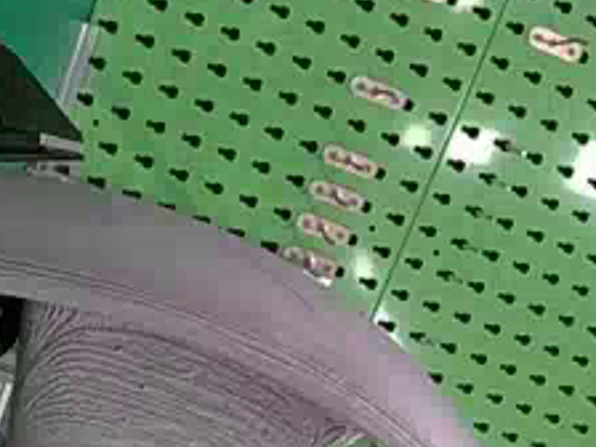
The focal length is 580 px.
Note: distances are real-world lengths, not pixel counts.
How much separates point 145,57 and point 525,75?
512 millimetres

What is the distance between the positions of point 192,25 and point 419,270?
452 millimetres

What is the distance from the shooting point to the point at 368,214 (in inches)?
31.30

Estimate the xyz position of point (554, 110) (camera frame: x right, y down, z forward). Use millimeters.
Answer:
(353, -156, 774)

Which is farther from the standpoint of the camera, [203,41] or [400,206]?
[400,206]

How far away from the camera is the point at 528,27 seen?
751 mm

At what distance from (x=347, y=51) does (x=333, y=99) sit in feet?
0.212

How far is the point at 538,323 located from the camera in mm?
835

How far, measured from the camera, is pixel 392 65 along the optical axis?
75.7 centimetres

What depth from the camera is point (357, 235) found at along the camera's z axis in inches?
31.51

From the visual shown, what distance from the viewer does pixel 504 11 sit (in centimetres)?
74.7

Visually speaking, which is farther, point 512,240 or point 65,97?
point 512,240

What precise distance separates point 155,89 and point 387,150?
1.045 ft

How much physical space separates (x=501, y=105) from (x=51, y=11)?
0.571 metres

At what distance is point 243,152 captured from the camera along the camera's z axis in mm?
773

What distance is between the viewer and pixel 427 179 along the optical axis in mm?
788

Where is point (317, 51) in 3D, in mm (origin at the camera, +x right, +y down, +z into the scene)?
(27, -226, 750)

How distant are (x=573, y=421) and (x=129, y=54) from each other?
32.84 inches

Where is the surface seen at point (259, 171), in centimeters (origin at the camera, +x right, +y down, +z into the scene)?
(-5.2, -7.1, 78.1)

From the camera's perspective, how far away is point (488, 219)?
31.58 inches

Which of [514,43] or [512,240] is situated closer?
[514,43]
